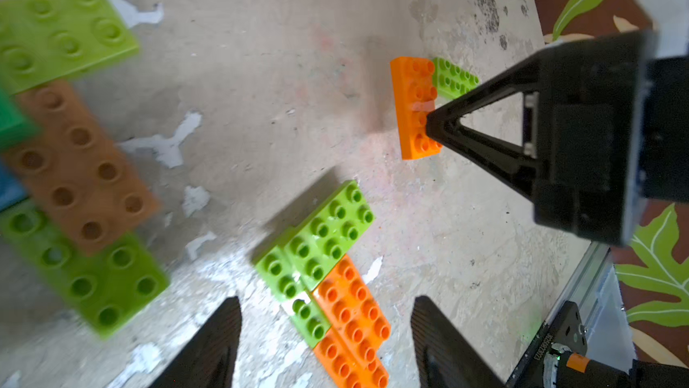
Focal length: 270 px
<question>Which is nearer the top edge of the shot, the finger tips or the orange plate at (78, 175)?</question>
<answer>the orange plate at (78, 175)</answer>
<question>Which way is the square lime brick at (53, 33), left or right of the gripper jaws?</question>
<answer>left</answer>
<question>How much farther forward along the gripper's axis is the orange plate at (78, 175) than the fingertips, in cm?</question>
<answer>3.4 centimetres</answer>
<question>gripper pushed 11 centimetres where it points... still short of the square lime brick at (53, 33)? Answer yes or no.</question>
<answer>no</answer>
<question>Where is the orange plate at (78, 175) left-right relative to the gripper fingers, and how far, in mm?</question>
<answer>left by 103 millimetres</answer>
